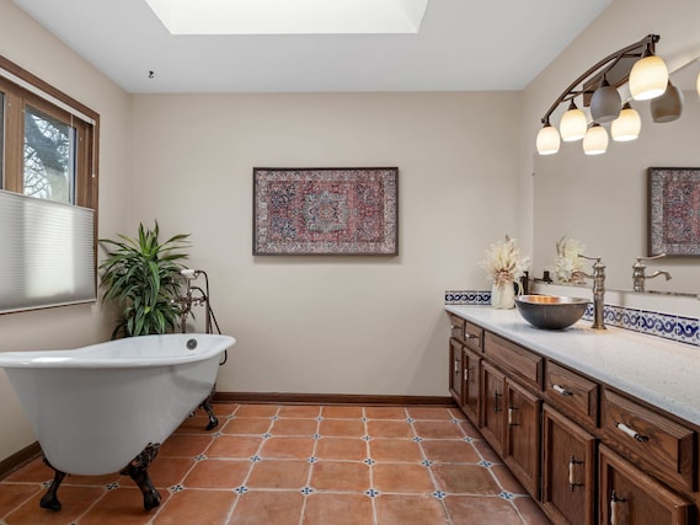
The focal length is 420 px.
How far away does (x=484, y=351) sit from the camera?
8.42 feet

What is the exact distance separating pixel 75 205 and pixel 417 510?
109 inches

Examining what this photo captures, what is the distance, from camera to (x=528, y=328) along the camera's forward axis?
222cm

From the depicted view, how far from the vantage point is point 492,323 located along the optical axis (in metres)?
2.40

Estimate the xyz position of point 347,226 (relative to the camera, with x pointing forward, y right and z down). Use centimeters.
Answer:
(333, -2, -28)

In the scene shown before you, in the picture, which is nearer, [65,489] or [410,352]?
[65,489]

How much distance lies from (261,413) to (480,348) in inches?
66.5

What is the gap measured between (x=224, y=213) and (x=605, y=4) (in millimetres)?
2794

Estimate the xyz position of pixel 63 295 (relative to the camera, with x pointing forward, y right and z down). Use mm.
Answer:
(2586, -1817, 210)

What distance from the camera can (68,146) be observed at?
2794mm

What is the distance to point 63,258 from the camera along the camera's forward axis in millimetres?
2588

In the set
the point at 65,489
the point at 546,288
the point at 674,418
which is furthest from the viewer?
the point at 546,288

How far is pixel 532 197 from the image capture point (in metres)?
3.16

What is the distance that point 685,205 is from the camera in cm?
179

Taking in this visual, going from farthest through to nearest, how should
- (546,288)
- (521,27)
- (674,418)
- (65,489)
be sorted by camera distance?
1. (546,288)
2. (521,27)
3. (65,489)
4. (674,418)

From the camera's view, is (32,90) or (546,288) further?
(546,288)

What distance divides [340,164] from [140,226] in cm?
163

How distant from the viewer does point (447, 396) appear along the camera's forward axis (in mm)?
3374

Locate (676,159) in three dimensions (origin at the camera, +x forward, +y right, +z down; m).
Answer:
(1.87, 1.42, -0.45)

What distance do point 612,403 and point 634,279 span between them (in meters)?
0.98

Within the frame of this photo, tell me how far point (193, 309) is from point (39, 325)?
1.09 m

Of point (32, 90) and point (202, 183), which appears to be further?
point (202, 183)

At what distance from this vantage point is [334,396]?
3.36m
